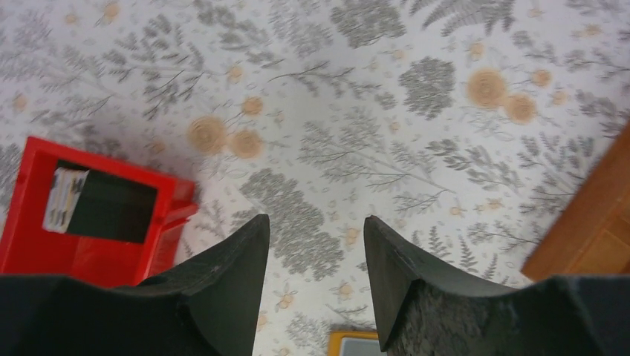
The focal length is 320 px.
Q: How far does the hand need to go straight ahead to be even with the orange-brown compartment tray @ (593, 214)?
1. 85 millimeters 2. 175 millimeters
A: 1
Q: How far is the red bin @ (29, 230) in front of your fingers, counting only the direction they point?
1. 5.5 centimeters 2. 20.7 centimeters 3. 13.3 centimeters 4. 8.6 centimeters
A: 1
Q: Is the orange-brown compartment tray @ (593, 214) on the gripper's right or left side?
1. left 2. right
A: 2
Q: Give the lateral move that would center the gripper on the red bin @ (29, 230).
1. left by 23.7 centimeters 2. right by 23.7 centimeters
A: 1
